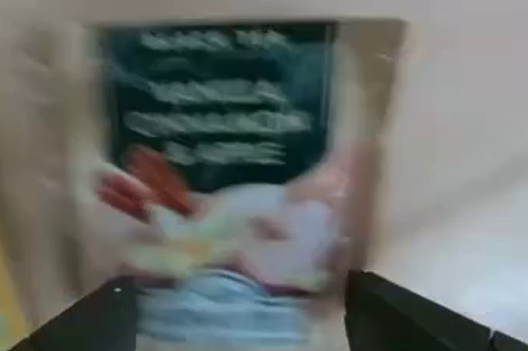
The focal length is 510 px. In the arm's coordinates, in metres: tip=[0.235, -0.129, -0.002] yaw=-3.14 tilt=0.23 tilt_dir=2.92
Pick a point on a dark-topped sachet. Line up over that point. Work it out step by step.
Dark-topped sachet: at (225, 194)
Where the gripper would land: (236, 286)
Error right in the picture ≈ -0.004 m
Error up in the picture ≈ 0.023 m
Picture right, in the arm's axes = (cos(yaw), sin(yaw)) = (cos(-3.14), sin(-3.14)) = (-1.000, -0.002)
Picture up, in the arm's axes = (-sin(yaw), cos(yaw)) = (0.002, -1.000)
Move = error right × picture right + error up × picture up = -0.004 × (-1.000, -0.002) + 0.023 × (0.002, -1.000) = (0.004, -0.023) m
Target = tip + move = (0.235, -0.129) + (0.004, -0.023) = (0.239, -0.152) m
Length of the move = √(0.004² + (-0.023)²) = 0.023 m
Lined up already (within 0.02 m)? 0.023 ≥ 0.02, so no
